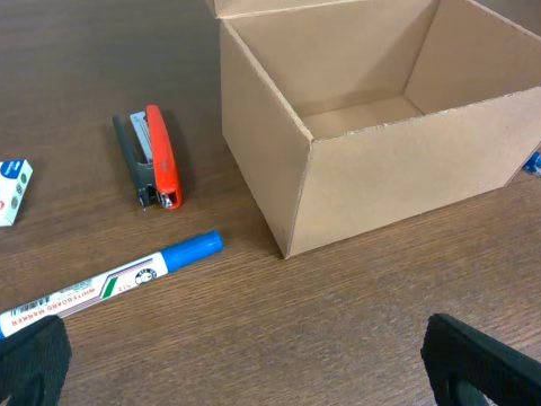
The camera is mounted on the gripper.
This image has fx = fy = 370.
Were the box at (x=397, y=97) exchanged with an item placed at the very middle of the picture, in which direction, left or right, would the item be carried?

right

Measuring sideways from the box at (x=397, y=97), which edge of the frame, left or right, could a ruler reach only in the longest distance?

left

